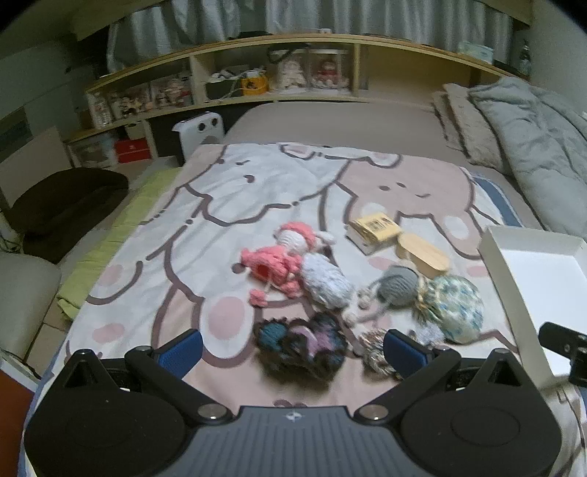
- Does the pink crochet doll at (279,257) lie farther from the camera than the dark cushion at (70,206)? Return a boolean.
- false
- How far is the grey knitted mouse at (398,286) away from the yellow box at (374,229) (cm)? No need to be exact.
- around 12 cm
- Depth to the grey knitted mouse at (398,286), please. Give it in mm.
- around 307 mm
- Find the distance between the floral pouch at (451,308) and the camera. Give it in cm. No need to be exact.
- around 28 cm
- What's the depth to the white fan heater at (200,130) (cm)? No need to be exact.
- around 99 cm
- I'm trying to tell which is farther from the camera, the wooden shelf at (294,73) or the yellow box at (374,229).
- the wooden shelf
